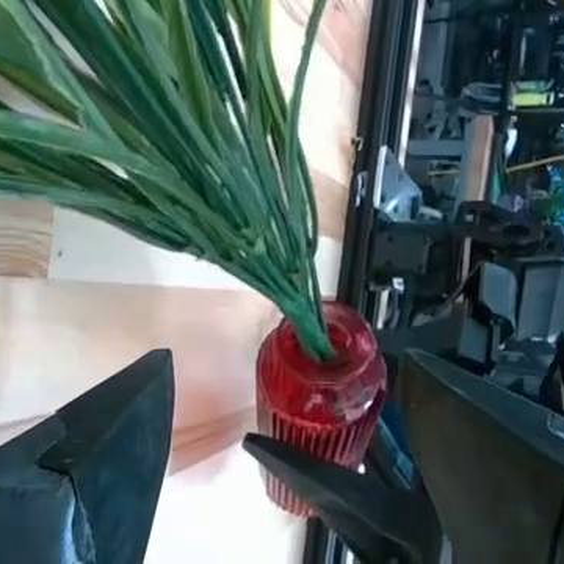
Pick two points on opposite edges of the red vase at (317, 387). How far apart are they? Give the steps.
Physical size ~ 5.5 cm
Opposite edges: (297, 446), (345, 306)
Apparent size = sqrt((345 - 297)**2 + (446 - 306)**2) = 148 px
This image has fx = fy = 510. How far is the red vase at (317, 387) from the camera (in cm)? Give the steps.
Distance = focal length * physical size / apparent size = 510 * 5.5 / 148 = 19.0 cm
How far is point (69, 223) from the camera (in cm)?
16.3
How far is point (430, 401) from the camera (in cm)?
9.1
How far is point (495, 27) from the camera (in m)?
3.479
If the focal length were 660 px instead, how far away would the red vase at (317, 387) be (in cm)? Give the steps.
Distance = focal length * physical size / apparent size = 660 * 5.5 / 148 = 24.5 cm
